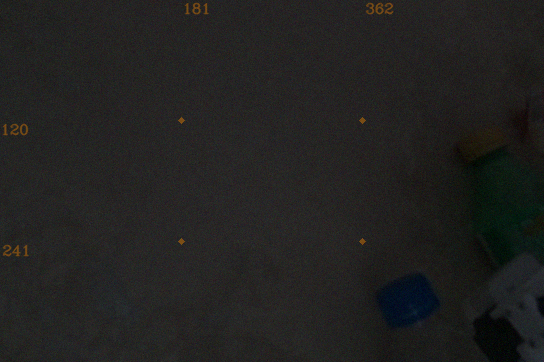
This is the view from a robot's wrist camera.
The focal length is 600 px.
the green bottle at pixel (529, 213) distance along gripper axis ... 243 millimeters
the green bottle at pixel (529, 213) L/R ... right
